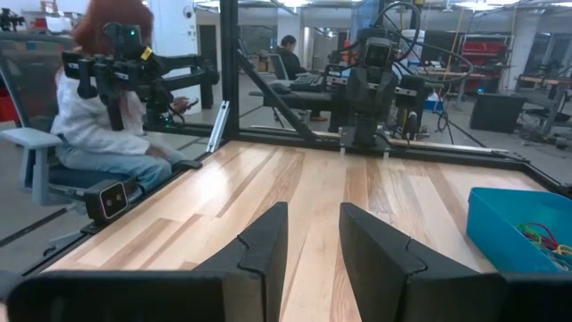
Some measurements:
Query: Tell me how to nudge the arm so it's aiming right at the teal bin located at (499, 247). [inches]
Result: 9.7 in to the right / 6.4 in down
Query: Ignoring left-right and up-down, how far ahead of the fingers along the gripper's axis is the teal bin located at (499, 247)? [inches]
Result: 7.7 in
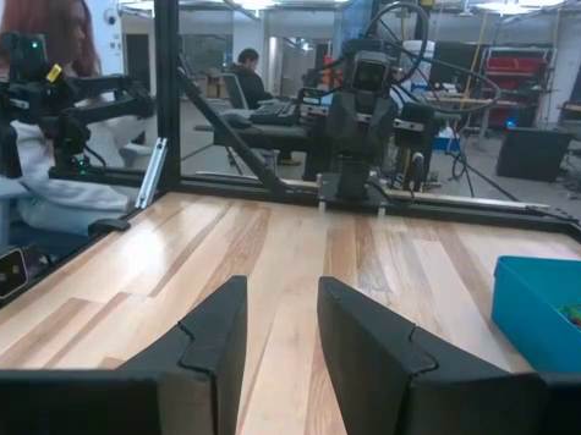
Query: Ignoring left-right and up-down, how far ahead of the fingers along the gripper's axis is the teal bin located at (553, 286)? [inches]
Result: 10.8 in
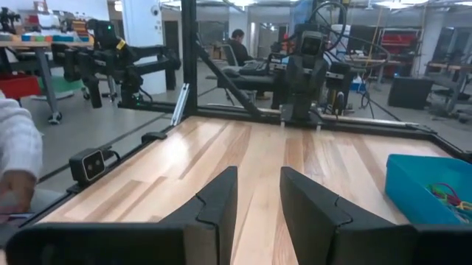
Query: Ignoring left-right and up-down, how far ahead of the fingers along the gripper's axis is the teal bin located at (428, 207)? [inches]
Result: 6.5 in
